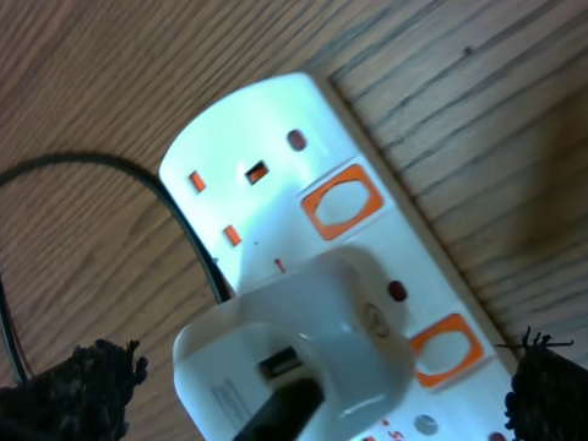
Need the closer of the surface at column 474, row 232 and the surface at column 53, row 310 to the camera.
The surface at column 474, row 232 sits closer.
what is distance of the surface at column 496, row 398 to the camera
113 mm.
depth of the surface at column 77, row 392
Depth: 78 mm.
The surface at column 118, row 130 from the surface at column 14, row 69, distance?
roughly 71 mm
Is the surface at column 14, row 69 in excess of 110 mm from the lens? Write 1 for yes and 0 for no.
1
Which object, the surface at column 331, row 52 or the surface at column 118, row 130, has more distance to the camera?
I'd go with the surface at column 118, row 130.
